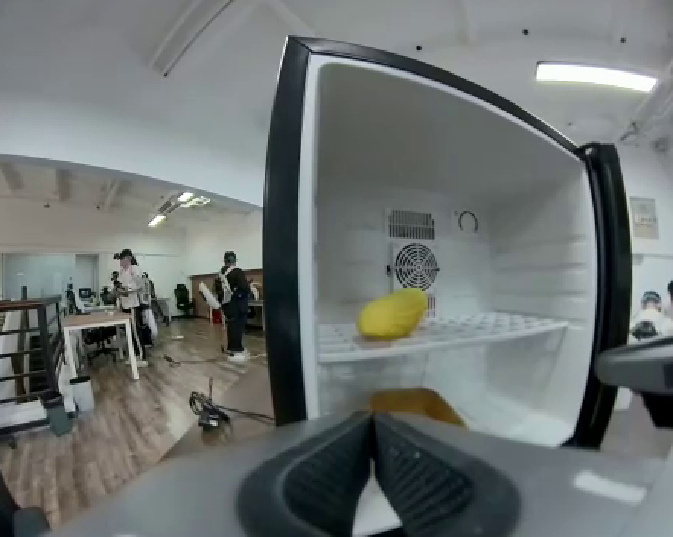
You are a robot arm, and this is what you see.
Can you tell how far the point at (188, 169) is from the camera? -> 2.65 m
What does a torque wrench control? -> How tightly a fastener is turned.
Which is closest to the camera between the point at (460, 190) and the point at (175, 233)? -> the point at (460, 190)
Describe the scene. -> A gripper with dark fingers is in front of an open, mostly empty fridge with a yellow item on its white shelf. Behind it is a large white room with a wood-look floor, a table and a few people standing around.
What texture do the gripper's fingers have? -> Ridged, with fine parallel grooves.
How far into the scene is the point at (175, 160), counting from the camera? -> 2.54 m
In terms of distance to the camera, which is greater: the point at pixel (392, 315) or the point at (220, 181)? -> the point at (220, 181)
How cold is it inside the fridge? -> I can't tell the fridge's temperature from a photo.
